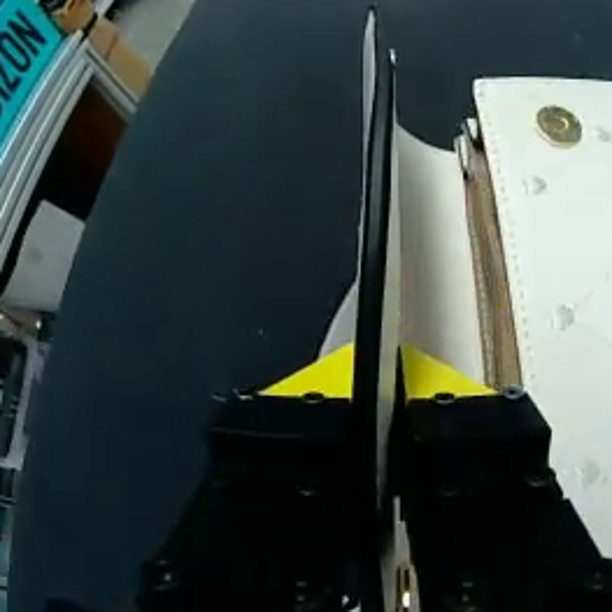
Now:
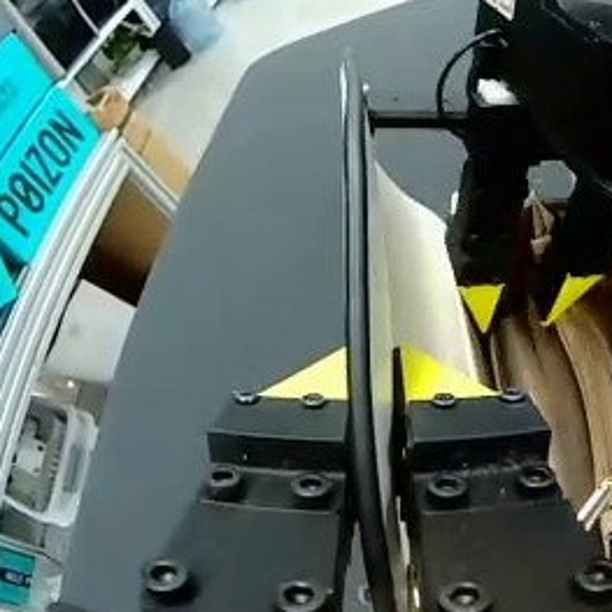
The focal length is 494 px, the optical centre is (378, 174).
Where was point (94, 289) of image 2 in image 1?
[53, 209]
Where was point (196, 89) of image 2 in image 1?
[163, 7]
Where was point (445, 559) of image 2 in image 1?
on the gripper
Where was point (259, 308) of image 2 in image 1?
[241, 186]
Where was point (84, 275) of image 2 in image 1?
[43, 191]
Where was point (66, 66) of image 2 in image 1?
out of view
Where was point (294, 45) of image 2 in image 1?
out of view
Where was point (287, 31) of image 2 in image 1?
out of view
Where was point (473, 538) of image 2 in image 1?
on the gripper
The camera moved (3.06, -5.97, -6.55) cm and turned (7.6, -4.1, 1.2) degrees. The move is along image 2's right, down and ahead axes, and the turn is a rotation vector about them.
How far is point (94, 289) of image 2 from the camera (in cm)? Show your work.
Same point in image 1: (53, 209)
Lens distortion: too large to triangulate
Depth: about 107.0 cm
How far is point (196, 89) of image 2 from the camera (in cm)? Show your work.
Same point in image 1: (163, 7)
Lens distortion: too large to triangulate
Depth: about 311.7 cm
